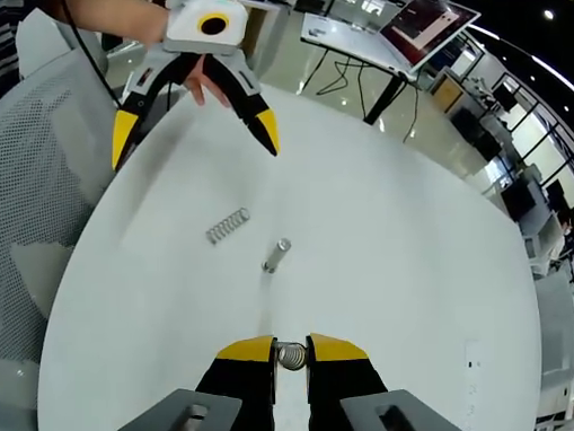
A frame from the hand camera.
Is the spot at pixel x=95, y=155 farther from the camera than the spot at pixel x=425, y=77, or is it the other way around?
The spot at pixel x=425, y=77
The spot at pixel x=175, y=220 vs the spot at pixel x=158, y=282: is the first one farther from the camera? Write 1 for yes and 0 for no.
1
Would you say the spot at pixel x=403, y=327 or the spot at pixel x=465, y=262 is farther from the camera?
The spot at pixel x=465, y=262
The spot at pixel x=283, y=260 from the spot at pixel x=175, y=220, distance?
Roughly 128 millimeters
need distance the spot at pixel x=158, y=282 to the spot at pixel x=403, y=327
Roughly 289 millimeters
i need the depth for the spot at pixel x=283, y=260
Roughly 258 millimeters
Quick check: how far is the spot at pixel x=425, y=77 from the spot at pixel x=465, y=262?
Roughly 5274 millimeters
